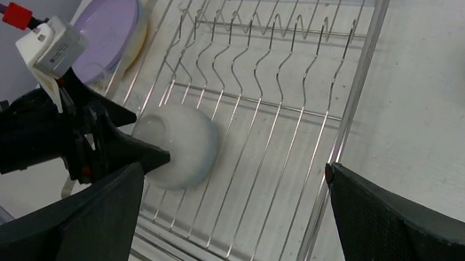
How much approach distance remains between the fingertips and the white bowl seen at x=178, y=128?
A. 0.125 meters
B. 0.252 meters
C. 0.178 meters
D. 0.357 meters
C.
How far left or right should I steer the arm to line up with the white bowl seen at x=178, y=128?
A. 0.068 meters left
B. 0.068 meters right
A.
